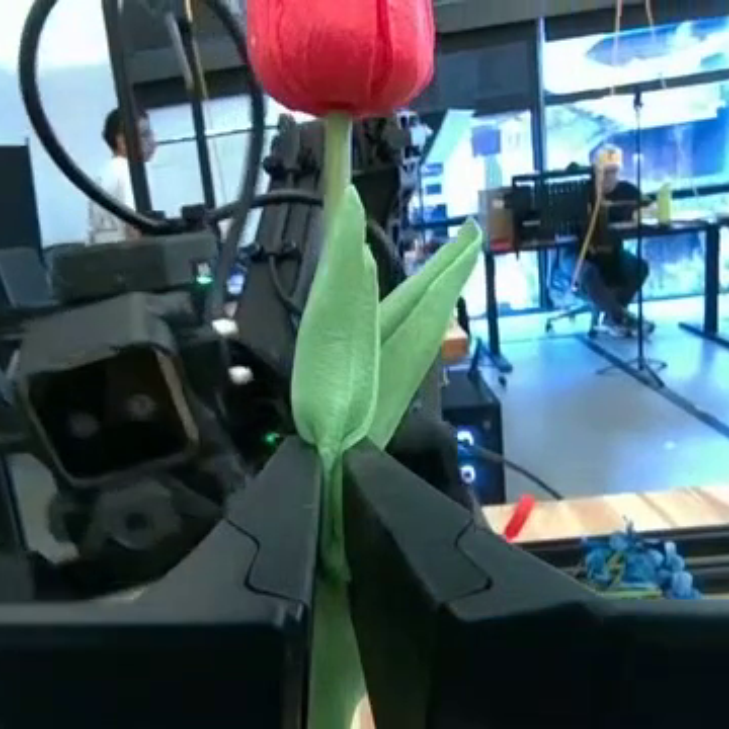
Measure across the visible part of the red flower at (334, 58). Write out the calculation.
Real size ≈ 3.1 cm
Edges: (250, 58), (432, 58)
Apparent size = 432 − 250 = 182 px
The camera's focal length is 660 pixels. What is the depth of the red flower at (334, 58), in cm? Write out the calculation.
Distance from the camera = focal length × real size ÷ apparent size = 660 × 3.1 ÷ 182 = 11.2 cm
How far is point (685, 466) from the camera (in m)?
2.513
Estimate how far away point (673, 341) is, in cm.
409.4
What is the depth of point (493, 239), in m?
3.903
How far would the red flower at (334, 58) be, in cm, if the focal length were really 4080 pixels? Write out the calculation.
Distance from the camera = focal length × real size ÷ apparent size = 4080 × 3.1 ÷ 182 = 69.5 cm
